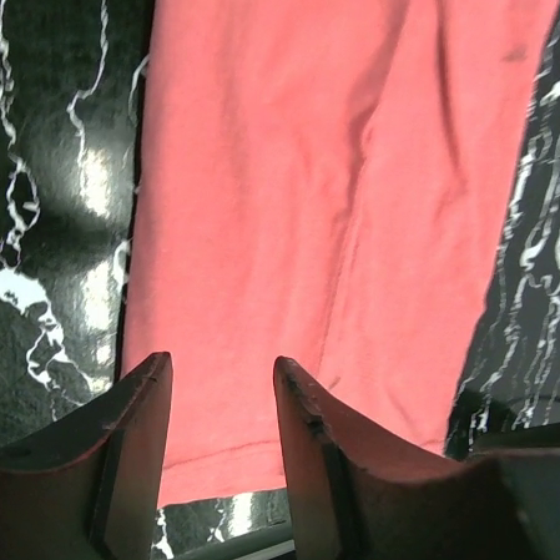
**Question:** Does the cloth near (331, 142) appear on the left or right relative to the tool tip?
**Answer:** right

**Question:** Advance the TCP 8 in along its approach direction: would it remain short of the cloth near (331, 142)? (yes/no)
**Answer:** no

